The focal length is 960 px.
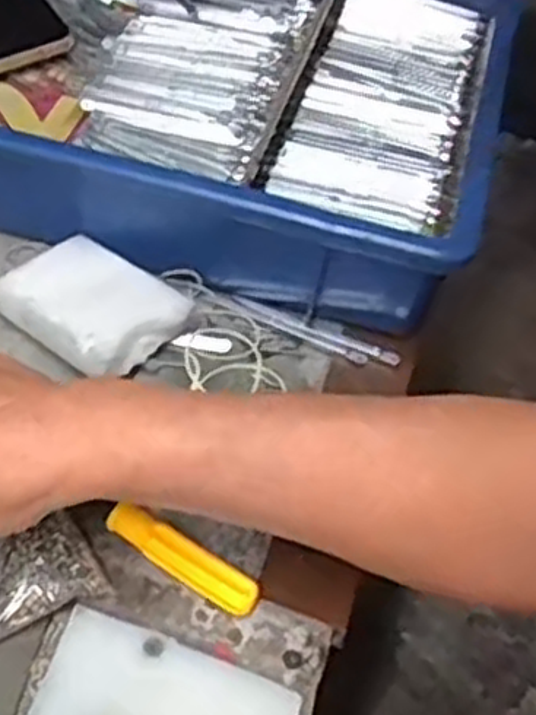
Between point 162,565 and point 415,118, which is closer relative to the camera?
point 162,565

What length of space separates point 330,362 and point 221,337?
0.056 meters

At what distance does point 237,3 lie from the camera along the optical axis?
599 mm

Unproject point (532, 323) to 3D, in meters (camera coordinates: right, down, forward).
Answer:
(0.384, -0.053, 1.465)

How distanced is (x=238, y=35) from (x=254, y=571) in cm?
33.1

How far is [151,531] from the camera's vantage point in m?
0.402

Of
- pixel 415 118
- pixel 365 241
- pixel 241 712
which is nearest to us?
pixel 241 712

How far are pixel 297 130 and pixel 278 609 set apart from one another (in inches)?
10.27

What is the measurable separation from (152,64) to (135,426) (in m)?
0.303

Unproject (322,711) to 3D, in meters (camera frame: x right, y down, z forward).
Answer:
(0.054, 0.370, 1.047)

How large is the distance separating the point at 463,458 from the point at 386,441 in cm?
2.5

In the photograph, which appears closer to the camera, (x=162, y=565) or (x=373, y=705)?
(x=162, y=565)

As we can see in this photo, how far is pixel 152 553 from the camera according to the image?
0.401 meters

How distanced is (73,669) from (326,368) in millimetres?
194

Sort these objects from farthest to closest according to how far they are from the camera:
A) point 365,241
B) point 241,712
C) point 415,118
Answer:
point 415,118 > point 365,241 > point 241,712

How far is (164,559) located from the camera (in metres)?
0.399

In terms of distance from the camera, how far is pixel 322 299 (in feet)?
1.647

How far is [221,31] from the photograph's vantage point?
57.8cm

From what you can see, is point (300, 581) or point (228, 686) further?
point (300, 581)

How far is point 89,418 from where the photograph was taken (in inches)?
13.02

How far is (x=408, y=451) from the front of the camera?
327 millimetres

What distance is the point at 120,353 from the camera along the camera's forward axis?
0.445m

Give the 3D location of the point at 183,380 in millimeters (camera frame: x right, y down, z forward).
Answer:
(-42, 11, 471)
